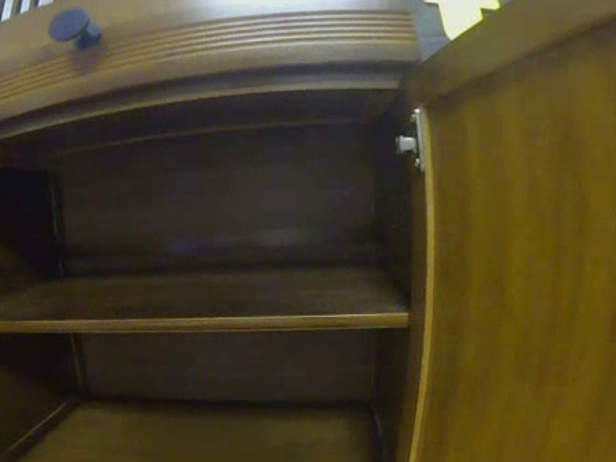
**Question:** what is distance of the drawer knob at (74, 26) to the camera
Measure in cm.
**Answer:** 32.6cm.

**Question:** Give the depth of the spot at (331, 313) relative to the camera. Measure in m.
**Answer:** 0.383m.

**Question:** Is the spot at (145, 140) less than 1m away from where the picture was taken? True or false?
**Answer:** True.

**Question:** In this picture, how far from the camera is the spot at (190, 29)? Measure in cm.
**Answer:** 35.8cm.

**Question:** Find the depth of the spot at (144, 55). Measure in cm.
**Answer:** 35.6cm.

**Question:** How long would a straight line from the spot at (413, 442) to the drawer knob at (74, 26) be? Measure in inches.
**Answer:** 21.4in.

